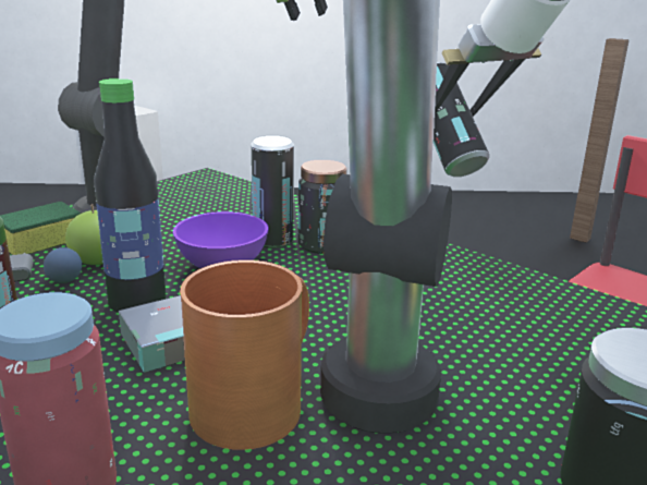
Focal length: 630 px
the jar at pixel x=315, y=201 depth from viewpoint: 75.7 centimetres.
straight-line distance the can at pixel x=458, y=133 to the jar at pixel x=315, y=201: 18.4 centimetres.
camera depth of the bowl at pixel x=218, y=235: 78.8 centimetres.
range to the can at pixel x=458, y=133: 70.6 centimetres.
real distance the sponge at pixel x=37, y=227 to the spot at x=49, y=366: 46.2 centimetres.
